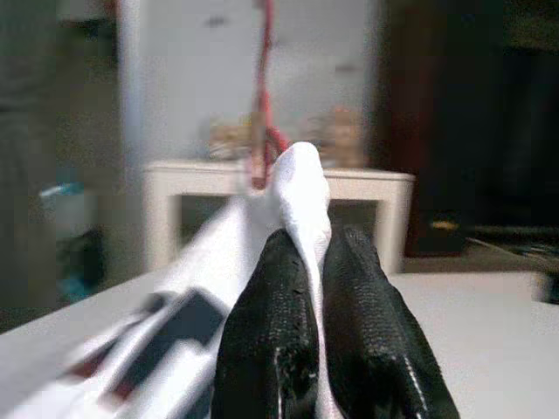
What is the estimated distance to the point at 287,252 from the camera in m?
0.074

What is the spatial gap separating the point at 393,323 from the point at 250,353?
0.025 metres

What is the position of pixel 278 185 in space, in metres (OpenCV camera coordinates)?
(0.000, -0.006, 0.101)

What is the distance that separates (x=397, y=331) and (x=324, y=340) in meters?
0.014

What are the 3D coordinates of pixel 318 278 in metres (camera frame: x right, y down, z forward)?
(0.008, 0.015, 0.073)

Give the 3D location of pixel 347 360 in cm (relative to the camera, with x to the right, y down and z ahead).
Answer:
(1.2, 2.7, 6.0)

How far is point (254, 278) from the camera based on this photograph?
0.229 feet

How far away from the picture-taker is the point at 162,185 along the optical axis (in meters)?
0.936

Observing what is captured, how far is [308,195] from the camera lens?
92 mm

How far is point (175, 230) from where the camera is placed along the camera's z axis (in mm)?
970

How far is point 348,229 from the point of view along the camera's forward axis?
3.32 inches

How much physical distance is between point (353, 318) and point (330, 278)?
0.038 feet

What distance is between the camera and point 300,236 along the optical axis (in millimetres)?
80

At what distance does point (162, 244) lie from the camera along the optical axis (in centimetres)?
95.3

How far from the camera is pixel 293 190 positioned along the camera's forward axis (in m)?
0.094
